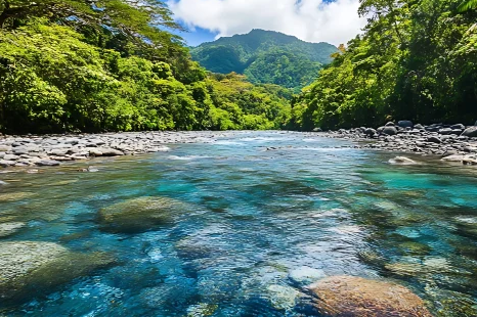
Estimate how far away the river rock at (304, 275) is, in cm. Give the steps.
Edges: (294, 281), (321, 269)
True size ≈ 20.0 cm
Apparent size = √((321 - 294)² + (281 - 269)²) = 30 px
Focal length ≈ 320 px
Distance = focal length · true size / apparent size = 320 · 20.0 / 30 = 213.3 cm
